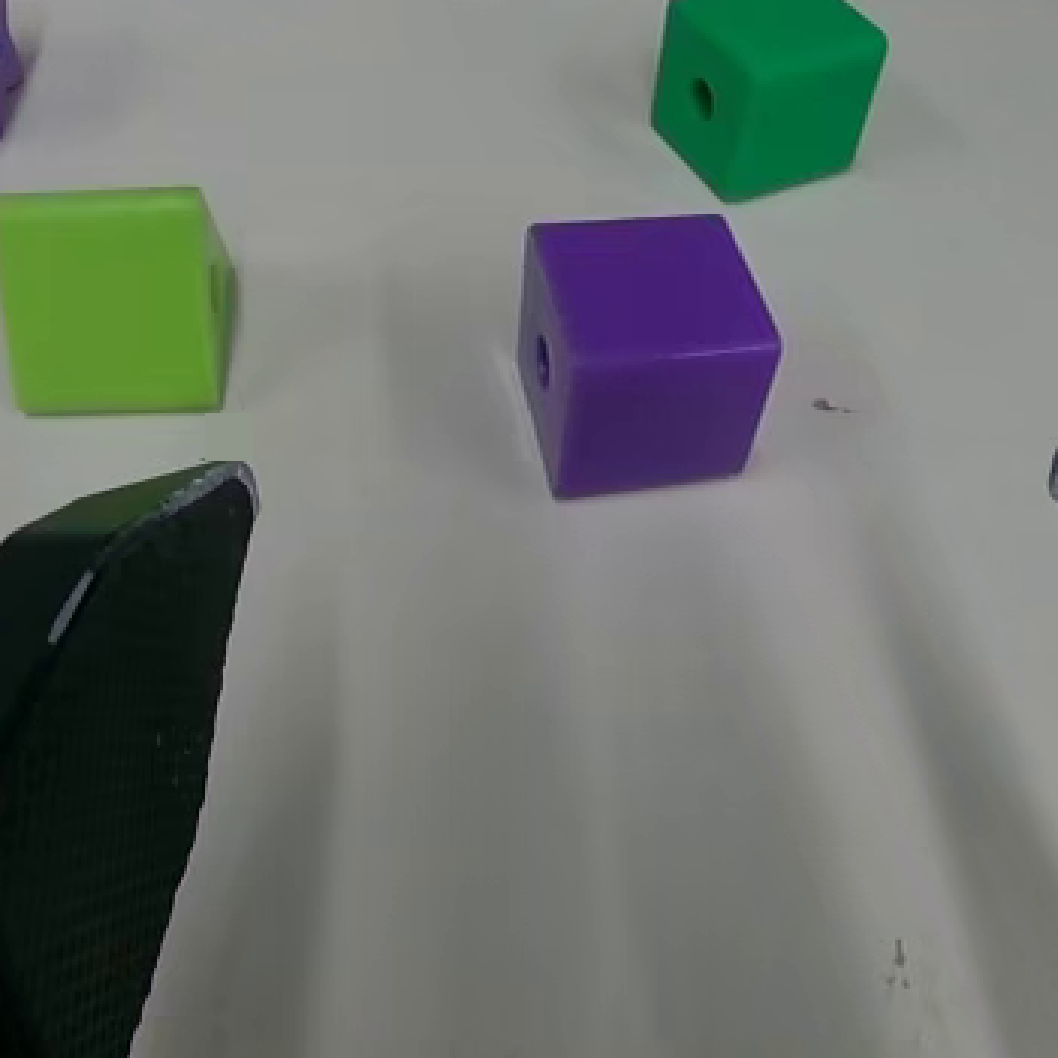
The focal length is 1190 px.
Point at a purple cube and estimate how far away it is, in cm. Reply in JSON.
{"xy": [646, 354], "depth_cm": 15.3}
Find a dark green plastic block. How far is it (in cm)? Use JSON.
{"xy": [767, 73], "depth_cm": 20.4}
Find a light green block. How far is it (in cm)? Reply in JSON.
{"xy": [116, 278], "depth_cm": 16.6}
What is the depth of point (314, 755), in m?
0.145
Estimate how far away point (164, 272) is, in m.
0.167
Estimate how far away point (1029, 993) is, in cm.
13.0
